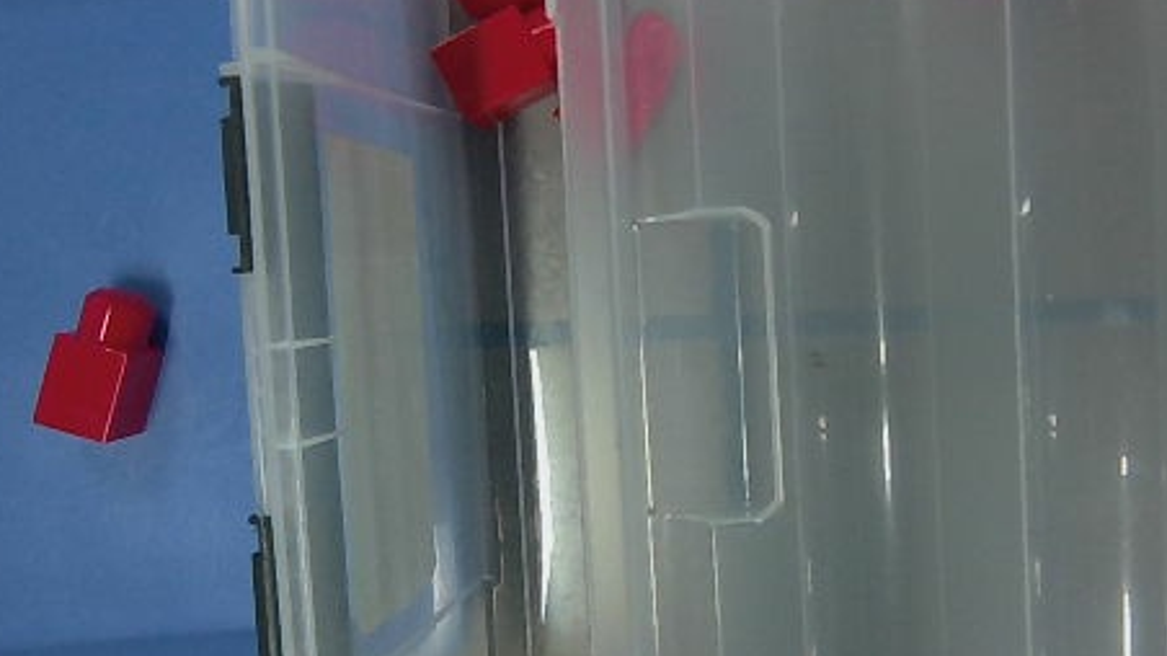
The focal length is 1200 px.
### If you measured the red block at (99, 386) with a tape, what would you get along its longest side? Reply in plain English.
The span of the red block at (99, 386) along its longest direction is 60 millimetres.

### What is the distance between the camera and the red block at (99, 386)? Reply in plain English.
The camera depth at the red block at (99, 386) is 469 millimetres.

